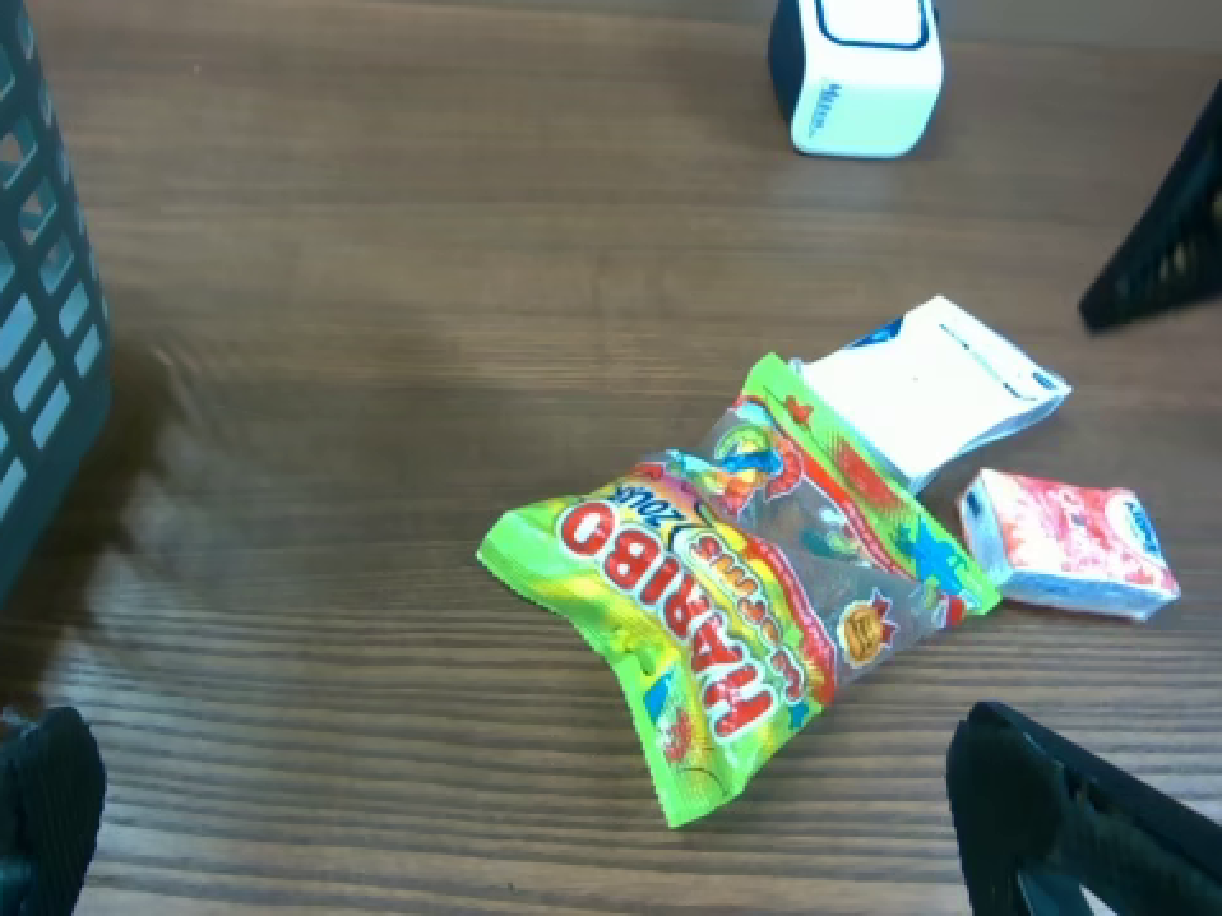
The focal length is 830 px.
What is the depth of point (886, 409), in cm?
38.1
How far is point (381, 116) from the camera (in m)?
0.523
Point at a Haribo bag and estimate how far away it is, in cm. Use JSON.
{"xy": [746, 570], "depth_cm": 29.6}
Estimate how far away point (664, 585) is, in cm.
30.2
